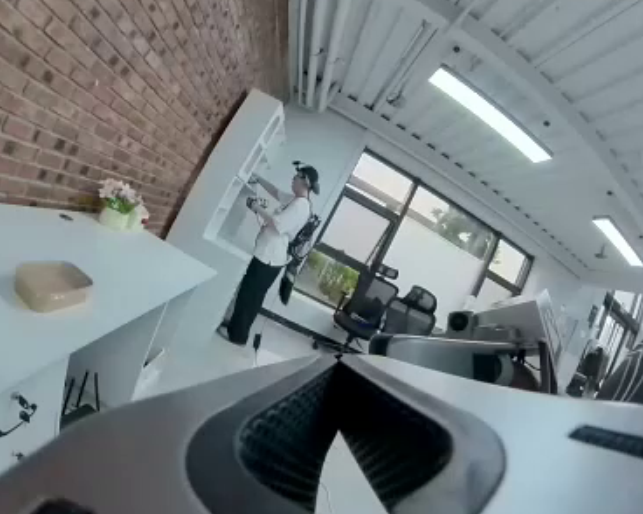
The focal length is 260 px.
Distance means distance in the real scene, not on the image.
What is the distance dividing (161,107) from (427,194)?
3281mm

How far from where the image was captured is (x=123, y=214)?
0.95 meters

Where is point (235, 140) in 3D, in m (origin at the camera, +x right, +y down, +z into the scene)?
(-0.630, -0.819, 1.724)

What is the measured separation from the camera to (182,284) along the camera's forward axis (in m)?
0.90

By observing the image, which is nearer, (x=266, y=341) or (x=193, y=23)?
(x=193, y=23)

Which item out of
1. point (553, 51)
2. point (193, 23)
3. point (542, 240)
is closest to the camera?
point (193, 23)

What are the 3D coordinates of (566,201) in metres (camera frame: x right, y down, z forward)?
(3.069, -0.612, 2.464)

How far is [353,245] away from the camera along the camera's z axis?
11.225 feet

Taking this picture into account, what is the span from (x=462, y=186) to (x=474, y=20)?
236.5 cm

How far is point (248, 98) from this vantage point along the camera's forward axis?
1.70 m

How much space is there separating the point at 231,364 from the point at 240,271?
27.87 inches

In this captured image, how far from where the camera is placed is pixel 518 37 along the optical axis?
1095 millimetres

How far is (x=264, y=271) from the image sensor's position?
1.96 m

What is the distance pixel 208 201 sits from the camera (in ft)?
5.72

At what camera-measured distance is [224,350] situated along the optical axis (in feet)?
6.57

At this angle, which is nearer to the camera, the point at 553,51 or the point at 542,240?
the point at 553,51

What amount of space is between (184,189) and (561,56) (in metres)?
2.78

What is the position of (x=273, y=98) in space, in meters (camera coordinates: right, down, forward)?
(-0.371, -1.161, 1.722)

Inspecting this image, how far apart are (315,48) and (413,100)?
1.21 m

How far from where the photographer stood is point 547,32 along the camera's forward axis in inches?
36.56

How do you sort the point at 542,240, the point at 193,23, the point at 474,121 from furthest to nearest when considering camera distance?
the point at 542,240
the point at 474,121
the point at 193,23

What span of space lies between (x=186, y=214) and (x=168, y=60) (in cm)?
105.5

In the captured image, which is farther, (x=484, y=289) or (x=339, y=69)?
(x=484, y=289)
